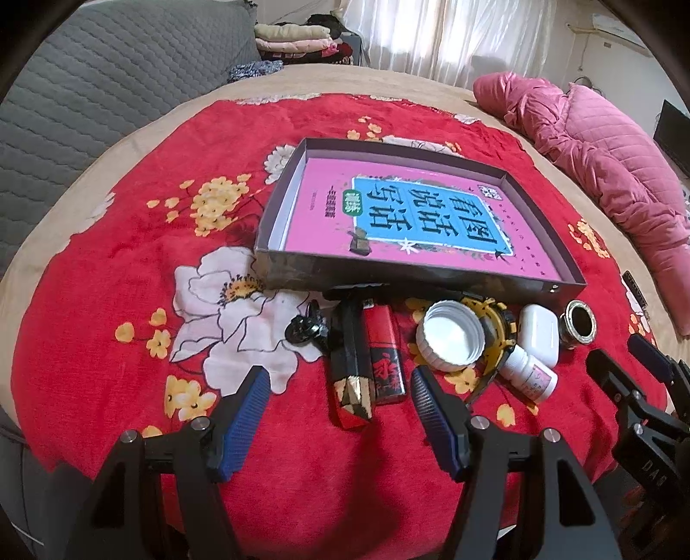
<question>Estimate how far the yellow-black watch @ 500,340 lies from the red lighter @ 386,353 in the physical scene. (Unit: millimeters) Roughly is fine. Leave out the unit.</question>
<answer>81</answer>
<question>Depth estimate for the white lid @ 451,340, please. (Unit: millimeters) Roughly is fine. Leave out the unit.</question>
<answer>178</answer>
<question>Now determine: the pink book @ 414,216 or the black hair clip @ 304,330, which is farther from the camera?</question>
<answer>pink book</answer>
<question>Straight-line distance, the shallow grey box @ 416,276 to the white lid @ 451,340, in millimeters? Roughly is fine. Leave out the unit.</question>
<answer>53</answer>
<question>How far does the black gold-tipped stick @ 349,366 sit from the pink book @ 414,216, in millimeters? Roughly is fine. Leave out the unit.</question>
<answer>170</answer>
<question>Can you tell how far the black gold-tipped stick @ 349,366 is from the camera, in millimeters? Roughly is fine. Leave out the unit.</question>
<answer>156</answer>
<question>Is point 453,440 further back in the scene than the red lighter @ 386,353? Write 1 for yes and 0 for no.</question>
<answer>0</answer>
